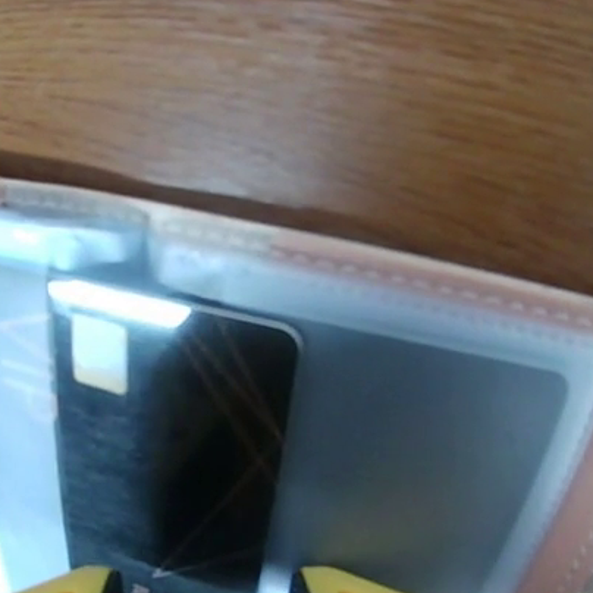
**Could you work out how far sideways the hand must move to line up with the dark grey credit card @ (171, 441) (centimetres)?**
left 1.0 cm

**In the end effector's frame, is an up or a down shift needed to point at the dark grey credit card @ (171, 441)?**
up

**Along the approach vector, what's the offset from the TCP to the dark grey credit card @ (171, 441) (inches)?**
0.4 in

